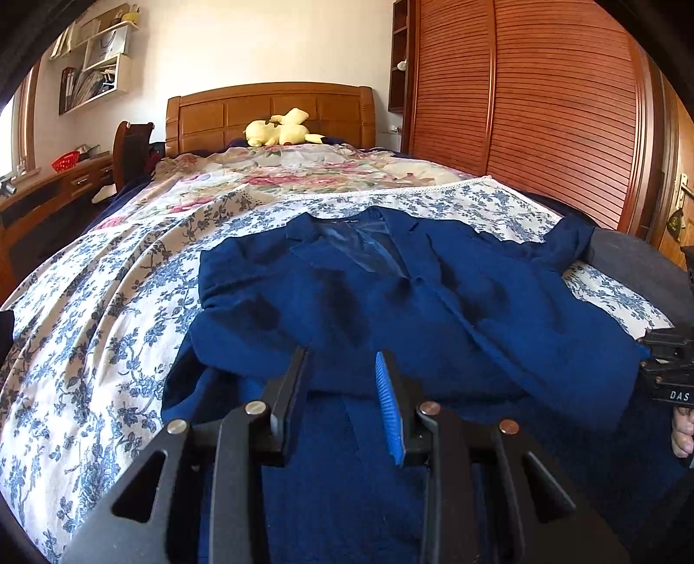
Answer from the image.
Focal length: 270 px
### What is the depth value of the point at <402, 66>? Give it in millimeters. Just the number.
1256

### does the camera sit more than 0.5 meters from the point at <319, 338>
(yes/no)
No

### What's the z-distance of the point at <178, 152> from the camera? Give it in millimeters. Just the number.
1298

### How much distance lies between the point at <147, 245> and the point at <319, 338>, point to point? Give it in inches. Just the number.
14.5

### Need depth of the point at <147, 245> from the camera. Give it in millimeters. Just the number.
358

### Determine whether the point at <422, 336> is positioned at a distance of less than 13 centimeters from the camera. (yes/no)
No

